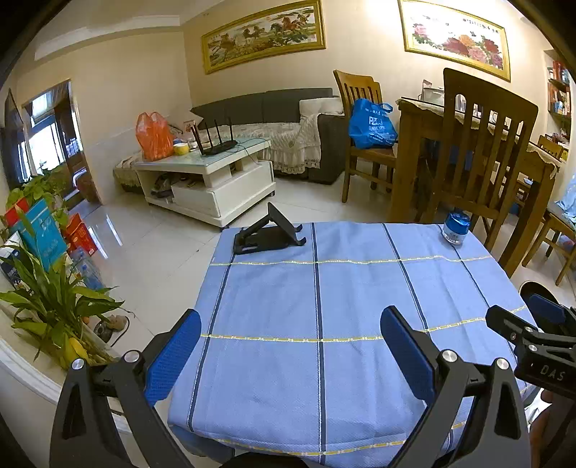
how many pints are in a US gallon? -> 8 pints
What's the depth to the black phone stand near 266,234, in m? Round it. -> About 0.47 metres.
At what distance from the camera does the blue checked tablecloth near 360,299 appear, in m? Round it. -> About 0.33 metres.
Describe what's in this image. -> A living room seen over a light blue table cover with a black stand-like object and a blue item on it, with black gripper fingers at the bottom, a white low table with a router, wooden chairs, a sofa, plants and framed pictures.
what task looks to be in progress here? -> No clear task is visible; the gripper isn't holding anything and is just facing the table.
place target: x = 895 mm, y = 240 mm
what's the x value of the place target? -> 895 mm
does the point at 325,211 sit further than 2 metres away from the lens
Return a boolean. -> False
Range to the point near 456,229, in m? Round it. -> About 0.39 metres.
